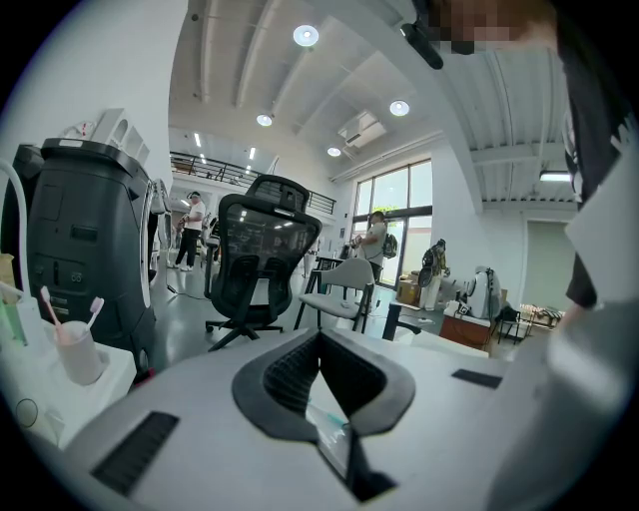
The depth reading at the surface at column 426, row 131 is 2.96 metres.
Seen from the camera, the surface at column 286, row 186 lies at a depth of 0.63 metres.
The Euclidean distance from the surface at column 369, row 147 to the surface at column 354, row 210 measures 2.50 metres.
